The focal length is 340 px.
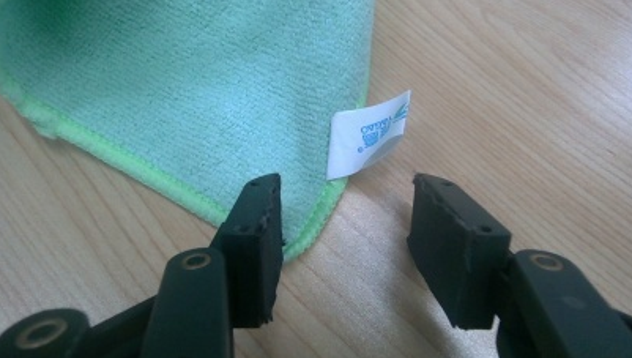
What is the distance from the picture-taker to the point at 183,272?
62 mm

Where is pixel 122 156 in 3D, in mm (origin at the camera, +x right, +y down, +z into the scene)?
(-69, -8, 122)

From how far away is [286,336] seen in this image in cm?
9.9

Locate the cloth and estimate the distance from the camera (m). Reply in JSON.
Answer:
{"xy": [180, 81], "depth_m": 0.116}

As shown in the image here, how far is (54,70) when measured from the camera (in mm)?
117

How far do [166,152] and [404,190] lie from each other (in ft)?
0.267

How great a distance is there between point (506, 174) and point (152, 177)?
0.404 feet

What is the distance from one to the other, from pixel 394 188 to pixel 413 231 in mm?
19

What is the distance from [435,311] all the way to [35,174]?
0.144 metres

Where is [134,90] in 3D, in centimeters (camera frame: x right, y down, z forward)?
(-6.2, -3.0, 11.7)

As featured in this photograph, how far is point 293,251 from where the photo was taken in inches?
4.23

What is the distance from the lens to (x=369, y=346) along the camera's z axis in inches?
3.83

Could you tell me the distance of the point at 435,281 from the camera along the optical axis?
7.9 cm

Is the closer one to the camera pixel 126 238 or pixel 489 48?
pixel 126 238

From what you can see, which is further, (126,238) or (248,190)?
(126,238)

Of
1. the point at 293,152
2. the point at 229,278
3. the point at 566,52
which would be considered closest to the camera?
the point at 229,278

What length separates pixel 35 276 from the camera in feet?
0.352

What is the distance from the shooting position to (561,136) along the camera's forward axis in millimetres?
124
